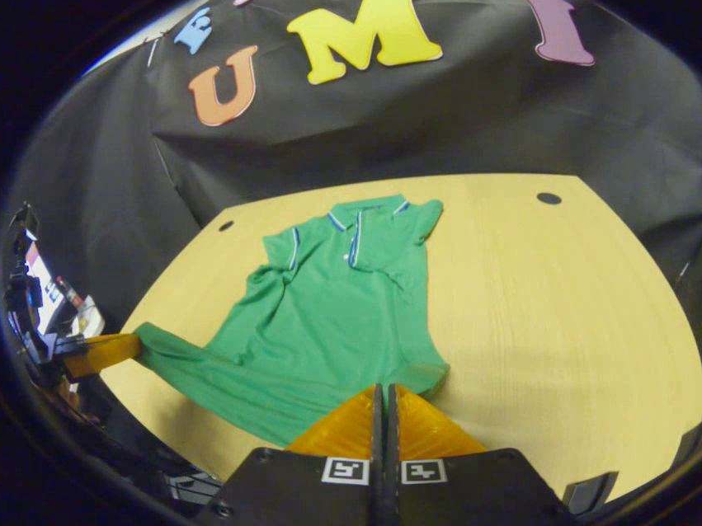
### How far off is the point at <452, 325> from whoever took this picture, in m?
0.284 m

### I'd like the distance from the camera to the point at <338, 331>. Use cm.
32.4 cm

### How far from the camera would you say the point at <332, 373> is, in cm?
27.7 cm

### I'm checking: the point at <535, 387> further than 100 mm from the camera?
Yep

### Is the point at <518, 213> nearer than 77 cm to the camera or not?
Yep

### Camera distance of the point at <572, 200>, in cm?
39.6 cm

